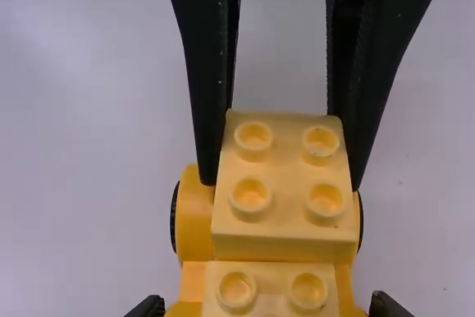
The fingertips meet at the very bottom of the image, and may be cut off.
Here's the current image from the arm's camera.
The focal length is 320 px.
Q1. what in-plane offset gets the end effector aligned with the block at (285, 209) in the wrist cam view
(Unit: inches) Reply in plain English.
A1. The alignment correction needed for the block at (285, 209) in the tool frame is 0.2 inches right and 1.5 inches up.

